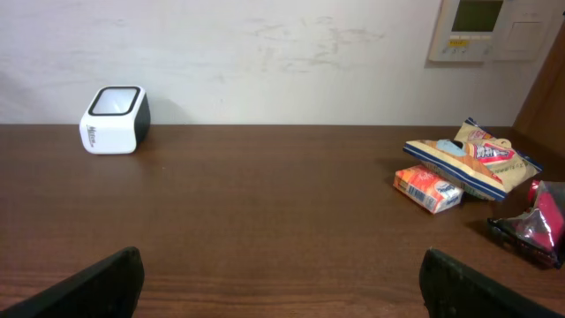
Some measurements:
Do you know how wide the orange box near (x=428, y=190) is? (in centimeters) 4.8 cm
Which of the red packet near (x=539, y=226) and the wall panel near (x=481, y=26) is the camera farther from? the wall panel
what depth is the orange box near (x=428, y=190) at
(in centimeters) 38.1 cm
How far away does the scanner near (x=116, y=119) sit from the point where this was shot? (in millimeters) 479 mm
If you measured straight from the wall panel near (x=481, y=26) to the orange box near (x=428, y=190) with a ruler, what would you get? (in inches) 15.5 in
